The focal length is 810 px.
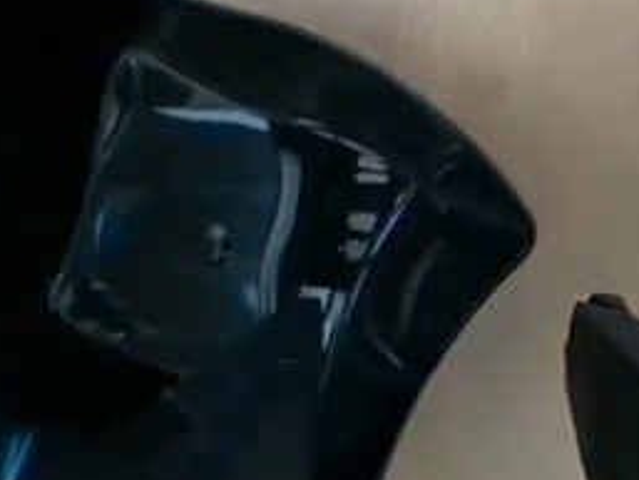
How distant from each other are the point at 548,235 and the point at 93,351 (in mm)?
71

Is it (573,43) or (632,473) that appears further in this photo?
(573,43)

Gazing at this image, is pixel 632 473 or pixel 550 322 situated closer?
pixel 632 473

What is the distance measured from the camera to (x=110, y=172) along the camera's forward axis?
0.392ft

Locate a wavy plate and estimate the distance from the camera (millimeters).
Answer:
(162,309), 122 millimeters

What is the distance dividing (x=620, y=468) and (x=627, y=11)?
0.201 feet

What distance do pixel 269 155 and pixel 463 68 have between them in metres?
0.032

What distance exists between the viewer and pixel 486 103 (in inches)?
4.63

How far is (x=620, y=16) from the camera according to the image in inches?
4.29

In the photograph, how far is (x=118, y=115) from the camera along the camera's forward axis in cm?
11.7

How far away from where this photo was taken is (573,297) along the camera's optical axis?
0.123 m

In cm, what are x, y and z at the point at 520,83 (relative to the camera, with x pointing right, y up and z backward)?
(2.9, 2.3, -11.5)

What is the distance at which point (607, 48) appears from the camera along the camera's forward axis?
11.1cm

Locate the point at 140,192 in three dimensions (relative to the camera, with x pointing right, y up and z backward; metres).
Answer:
(-0.026, 0.007, -0.119)

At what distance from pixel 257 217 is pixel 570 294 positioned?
5.0 cm

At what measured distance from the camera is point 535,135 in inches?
4.59

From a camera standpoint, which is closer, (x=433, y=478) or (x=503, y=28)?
(x=503, y=28)

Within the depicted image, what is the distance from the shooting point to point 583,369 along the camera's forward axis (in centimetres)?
9.6
